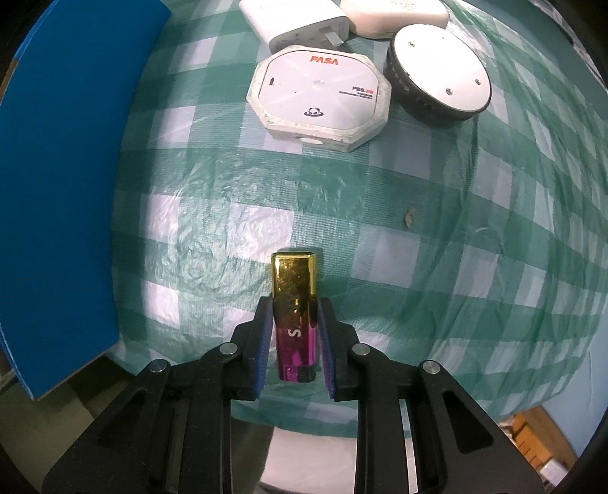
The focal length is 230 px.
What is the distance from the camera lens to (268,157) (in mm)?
117

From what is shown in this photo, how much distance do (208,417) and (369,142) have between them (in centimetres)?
13.1

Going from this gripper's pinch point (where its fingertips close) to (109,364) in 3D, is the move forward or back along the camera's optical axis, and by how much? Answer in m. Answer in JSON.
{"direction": "forward", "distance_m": 0.030}

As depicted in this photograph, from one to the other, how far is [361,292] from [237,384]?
81 millimetres

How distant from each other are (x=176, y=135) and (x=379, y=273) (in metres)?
0.145

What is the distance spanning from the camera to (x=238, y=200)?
0.122m

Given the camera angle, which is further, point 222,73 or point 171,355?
point 171,355

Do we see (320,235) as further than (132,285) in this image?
No

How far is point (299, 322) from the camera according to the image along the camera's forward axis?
0.116 metres

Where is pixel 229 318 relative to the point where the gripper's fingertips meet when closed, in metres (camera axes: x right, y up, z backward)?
(-0.040, -0.007, -0.004)

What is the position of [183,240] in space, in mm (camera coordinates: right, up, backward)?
(-67, 3, -130)

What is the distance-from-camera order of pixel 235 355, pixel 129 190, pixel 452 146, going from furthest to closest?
pixel 129 190 > pixel 452 146 > pixel 235 355

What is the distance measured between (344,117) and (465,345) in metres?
0.157

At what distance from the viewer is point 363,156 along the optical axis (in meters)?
0.111

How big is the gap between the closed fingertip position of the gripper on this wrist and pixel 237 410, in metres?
0.102

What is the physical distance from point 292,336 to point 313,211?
6.6 centimetres

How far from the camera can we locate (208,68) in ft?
0.367

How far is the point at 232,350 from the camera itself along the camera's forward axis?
0.248 feet

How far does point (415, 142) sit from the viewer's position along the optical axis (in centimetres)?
10.5

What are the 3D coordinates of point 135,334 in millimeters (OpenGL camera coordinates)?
(-130, -73, -150)

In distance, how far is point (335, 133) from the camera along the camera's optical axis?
9.2 cm

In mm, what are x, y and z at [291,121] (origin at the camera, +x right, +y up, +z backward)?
(-1, 54, -92)

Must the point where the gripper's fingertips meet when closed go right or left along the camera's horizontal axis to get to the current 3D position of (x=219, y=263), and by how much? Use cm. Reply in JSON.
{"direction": "left", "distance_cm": 4.4}

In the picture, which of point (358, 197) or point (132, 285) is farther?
point (132, 285)

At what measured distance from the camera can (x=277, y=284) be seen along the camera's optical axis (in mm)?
115

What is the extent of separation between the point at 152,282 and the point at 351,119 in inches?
6.07

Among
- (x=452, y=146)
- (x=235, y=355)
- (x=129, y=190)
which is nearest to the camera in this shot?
(x=235, y=355)
